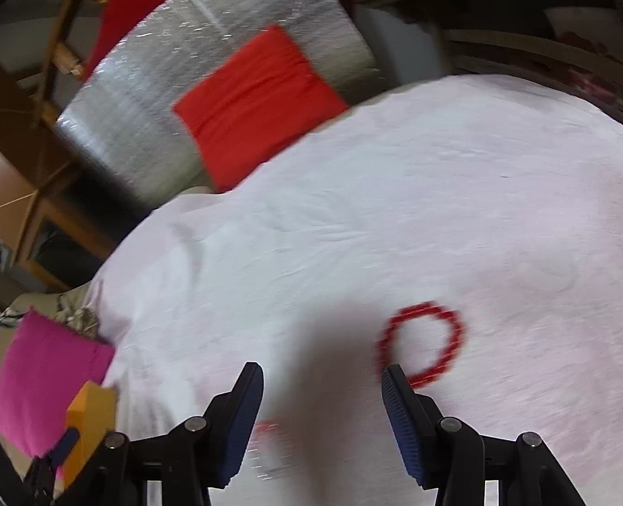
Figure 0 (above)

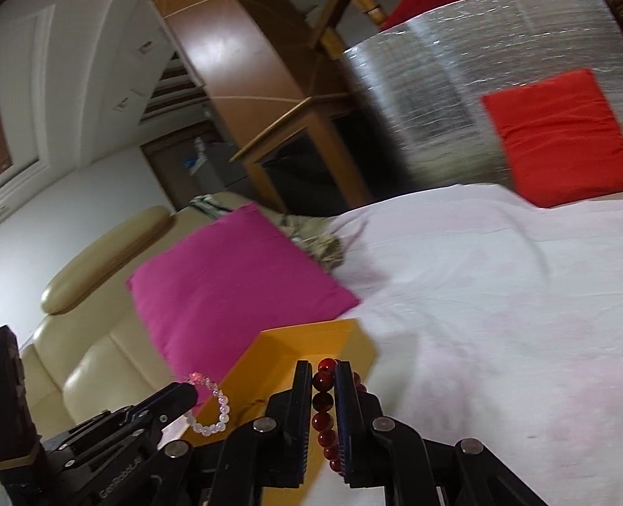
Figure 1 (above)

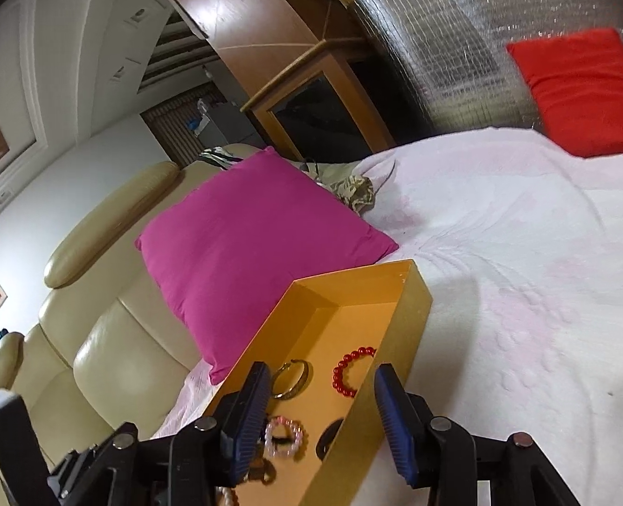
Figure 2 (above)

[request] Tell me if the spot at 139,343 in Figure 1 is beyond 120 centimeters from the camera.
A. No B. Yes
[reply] A
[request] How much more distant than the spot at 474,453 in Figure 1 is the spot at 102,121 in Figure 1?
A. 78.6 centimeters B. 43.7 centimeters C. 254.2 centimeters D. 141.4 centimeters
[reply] C
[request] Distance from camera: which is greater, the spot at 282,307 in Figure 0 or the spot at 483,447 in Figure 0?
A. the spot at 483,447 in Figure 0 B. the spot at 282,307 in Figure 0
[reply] B
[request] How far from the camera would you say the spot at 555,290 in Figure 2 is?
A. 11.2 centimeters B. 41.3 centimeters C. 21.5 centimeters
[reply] C
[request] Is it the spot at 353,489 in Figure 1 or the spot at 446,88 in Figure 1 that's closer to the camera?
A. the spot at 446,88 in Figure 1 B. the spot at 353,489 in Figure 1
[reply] B
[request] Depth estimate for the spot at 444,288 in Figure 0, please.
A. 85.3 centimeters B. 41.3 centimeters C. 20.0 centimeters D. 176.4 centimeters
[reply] C
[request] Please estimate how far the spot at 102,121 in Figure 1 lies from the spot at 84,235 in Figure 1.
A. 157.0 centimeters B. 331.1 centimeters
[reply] A
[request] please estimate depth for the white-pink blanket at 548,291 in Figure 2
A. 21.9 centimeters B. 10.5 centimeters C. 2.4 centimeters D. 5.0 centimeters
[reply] A
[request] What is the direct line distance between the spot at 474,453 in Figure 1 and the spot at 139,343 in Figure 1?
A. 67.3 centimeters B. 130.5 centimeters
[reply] A
